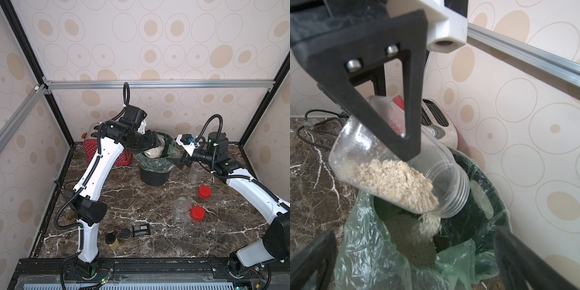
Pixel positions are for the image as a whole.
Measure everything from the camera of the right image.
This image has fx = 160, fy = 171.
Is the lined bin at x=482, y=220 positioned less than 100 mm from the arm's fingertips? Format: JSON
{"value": false}
